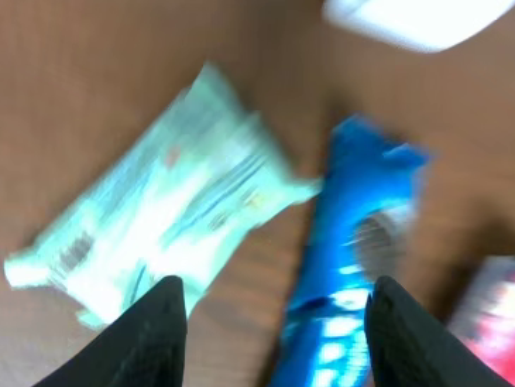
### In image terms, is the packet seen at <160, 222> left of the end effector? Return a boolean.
true

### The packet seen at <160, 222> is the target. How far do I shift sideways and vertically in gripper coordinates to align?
left by 4.8 cm, down by 4.5 cm

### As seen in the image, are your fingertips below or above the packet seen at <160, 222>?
below

